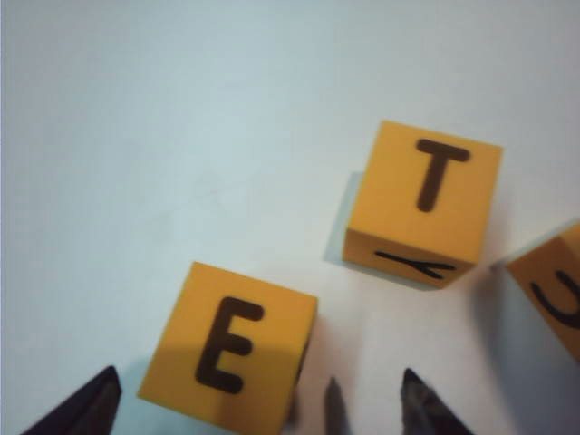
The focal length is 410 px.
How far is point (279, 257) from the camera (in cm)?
20.7
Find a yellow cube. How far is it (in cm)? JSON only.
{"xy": [227, 362], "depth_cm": 14.3}
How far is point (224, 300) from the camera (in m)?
0.151
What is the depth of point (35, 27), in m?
0.270
